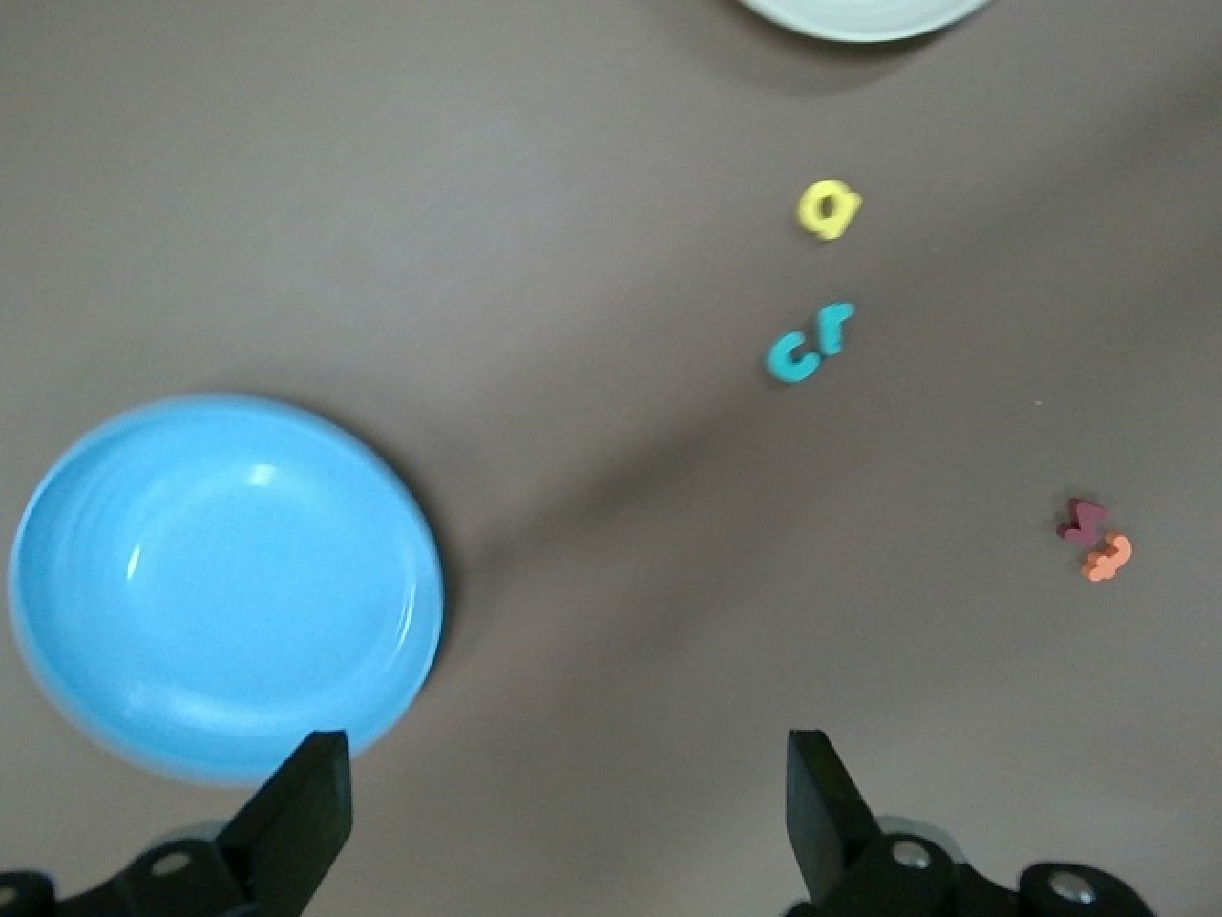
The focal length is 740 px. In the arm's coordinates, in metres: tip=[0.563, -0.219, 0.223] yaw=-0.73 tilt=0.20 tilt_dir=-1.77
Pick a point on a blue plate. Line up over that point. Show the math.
Blue plate: at (226, 568)
Going straight down, the gripper lands at: (551, 474)
Gap right in the image ≈ -0.167 m
Gap up in the image ≈ -0.040 m
Image right, in the arm's axes = (cos(yaw), sin(yaw)) = (cos(-0.73), sin(-0.73)) = (0.745, -0.667)
Image up, in the arm's axes = (-sin(yaw), cos(yaw)) = (0.667, 0.745)
Move = gap right × image right + gap up × image up = -0.167 × (0.745, -0.667) + (-0.040) × (0.667, 0.745) = (-0.151, 0.082) m
New position = tip + move = (0.563, -0.219) + (-0.151, 0.082) = (0.412, -0.137) m
Length of the move = √((-0.151)² + 0.082²) = 0.172 m
Lined up before the move (within 0.02 m)? 0.172 ≥ 0.02, so no
